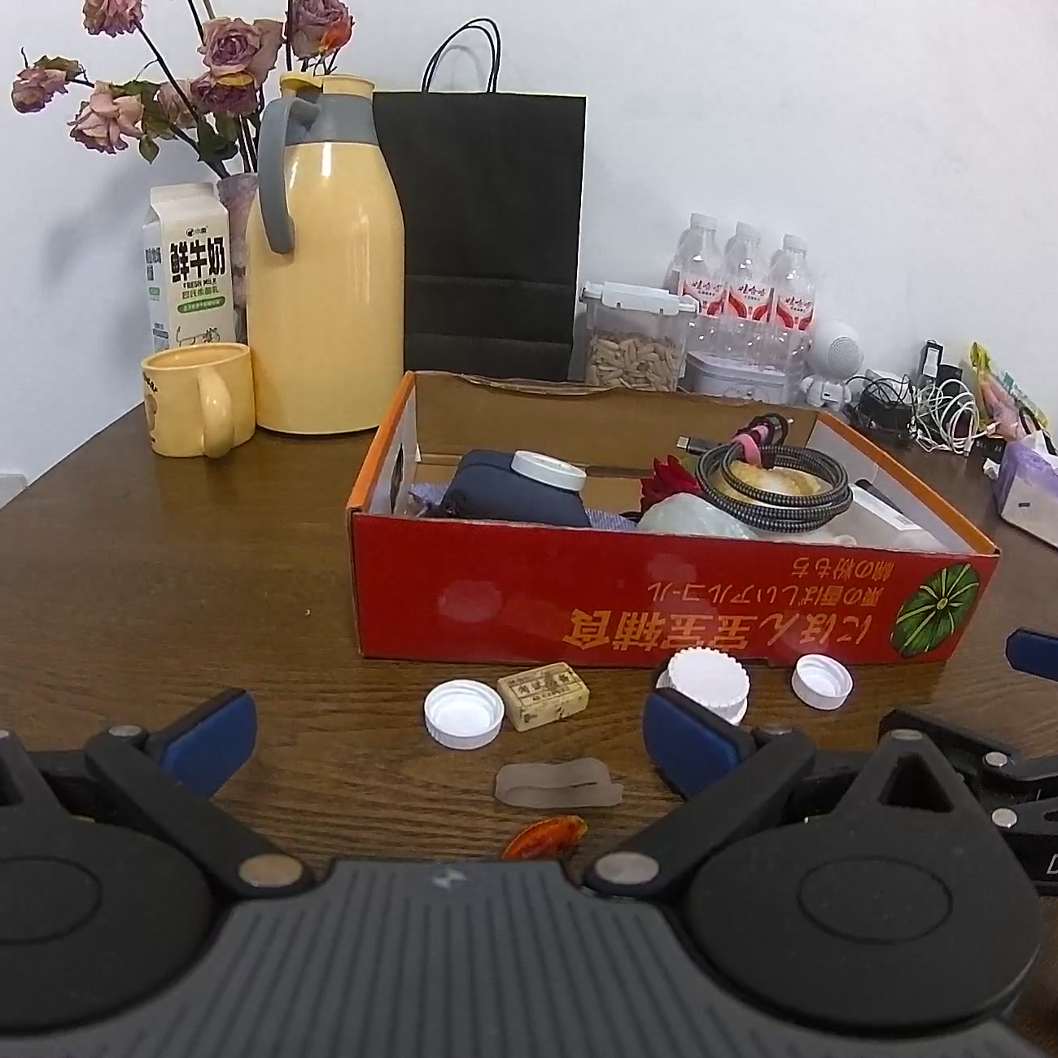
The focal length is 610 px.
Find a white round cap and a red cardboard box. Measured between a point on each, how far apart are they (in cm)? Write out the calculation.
White round cap: at (461, 710), depth: about 22.5 cm
Red cardboard box: at (443, 589), depth: about 23.8 cm
Gap in the image plane: about 4.6 cm
Depth gap = 23.8 - 22.5 = 1.3 cm
Straight-line distance = sqrt(gap in the image plane^2 + depth gap^2) = sqrt(4.6^2 + 1.3^2) = 4.8 cm
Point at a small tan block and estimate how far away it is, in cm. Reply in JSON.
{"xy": [552, 692], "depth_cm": 23.1}
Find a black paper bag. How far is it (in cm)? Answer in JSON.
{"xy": [484, 167], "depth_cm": 51.6}
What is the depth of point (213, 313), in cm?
54.2
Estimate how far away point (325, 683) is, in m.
0.248
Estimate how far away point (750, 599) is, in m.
0.235
